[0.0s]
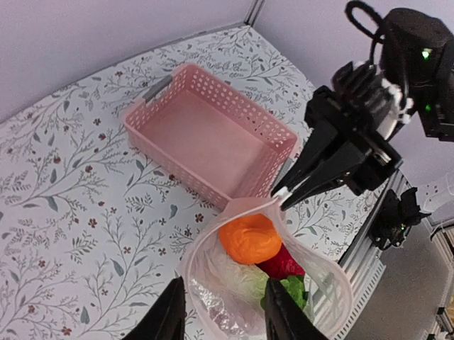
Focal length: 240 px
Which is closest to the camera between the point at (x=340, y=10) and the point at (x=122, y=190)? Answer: point at (x=122, y=190)
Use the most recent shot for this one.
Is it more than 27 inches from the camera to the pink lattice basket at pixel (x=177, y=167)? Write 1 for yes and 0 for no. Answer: 0
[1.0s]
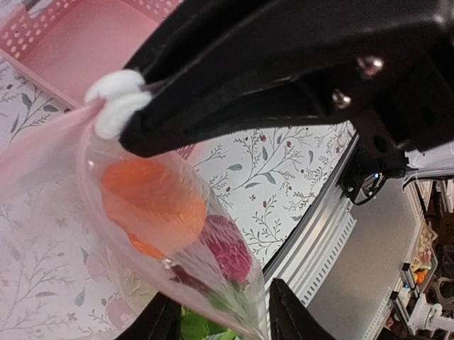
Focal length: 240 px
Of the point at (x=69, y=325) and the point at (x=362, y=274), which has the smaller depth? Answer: point at (x=69, y=325)
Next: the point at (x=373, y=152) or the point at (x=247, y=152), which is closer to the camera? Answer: point at (x=373, y=152)
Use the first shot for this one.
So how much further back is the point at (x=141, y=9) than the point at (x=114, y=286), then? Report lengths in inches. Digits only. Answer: 4.5
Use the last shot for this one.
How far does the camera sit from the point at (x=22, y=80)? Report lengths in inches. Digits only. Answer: 9.4
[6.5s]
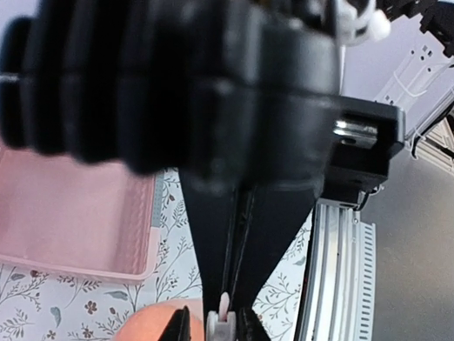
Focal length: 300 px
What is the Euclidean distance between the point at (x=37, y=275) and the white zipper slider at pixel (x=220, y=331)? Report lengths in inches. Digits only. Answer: 13.9
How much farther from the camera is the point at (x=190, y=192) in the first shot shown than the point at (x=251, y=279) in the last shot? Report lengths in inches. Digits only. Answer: 14.3
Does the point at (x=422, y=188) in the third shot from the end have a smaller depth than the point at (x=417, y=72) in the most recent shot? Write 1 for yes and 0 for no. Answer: 0
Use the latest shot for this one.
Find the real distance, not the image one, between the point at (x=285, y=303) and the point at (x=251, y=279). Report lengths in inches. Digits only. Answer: 14.1
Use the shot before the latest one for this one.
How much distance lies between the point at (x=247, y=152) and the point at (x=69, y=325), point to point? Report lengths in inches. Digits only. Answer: 14.7
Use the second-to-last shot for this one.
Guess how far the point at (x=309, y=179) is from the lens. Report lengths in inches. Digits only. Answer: 17.2
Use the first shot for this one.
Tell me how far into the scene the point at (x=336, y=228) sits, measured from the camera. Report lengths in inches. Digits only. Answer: 20.4
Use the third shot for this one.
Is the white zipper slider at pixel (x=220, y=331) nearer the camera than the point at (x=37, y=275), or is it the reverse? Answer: white zipper slider at pixel (x=220, y=331)
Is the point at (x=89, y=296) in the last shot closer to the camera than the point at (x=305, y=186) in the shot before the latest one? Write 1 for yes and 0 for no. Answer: 1
